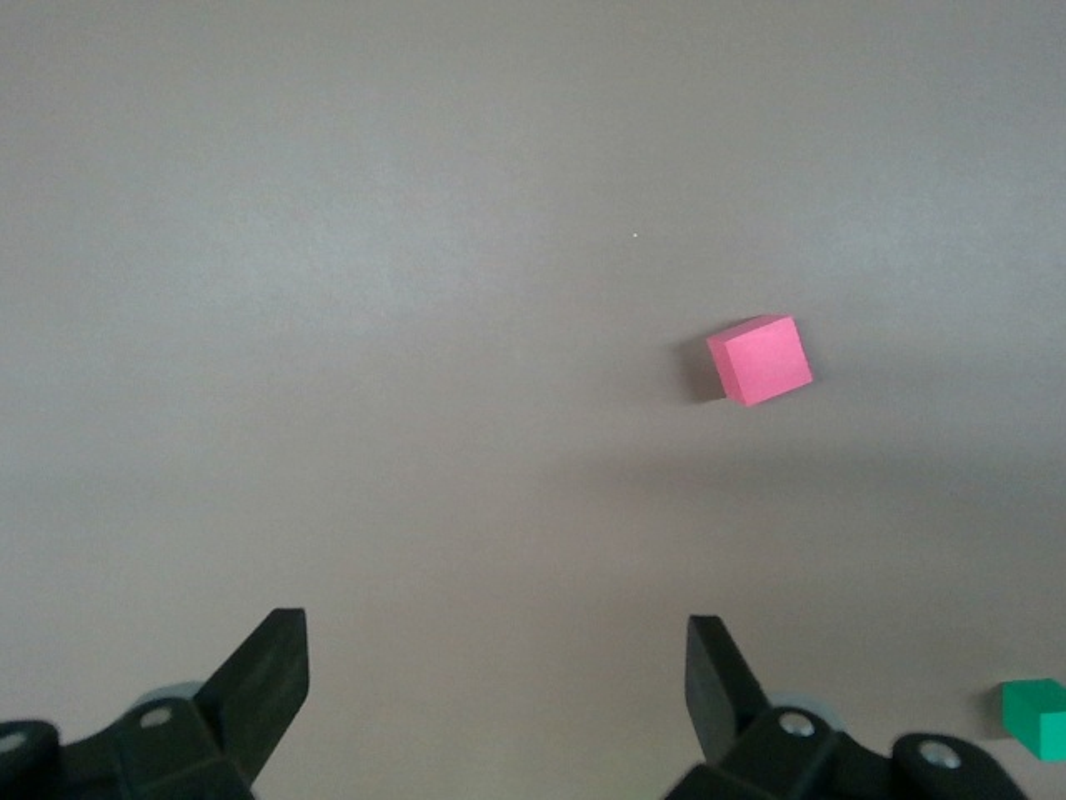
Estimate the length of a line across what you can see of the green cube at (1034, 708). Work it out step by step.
Actual size ≈ 6.7 cm
Opposite edges: (1034, 680), (1034, 754)
Size in pixels = 754 - 680 = 74 px
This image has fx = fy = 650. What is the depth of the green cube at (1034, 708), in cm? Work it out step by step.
Depth = focal length × actual size / size in pixels = 650 × 6.7 / 74 = 58.9 cm
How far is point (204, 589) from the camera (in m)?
0.638
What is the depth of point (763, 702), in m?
0.114
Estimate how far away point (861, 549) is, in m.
0.621
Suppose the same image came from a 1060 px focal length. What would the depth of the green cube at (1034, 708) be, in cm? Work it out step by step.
Depth = focal length × actual size / size in pixels = 1060 × 6.7 / 74 = 96.0 cm
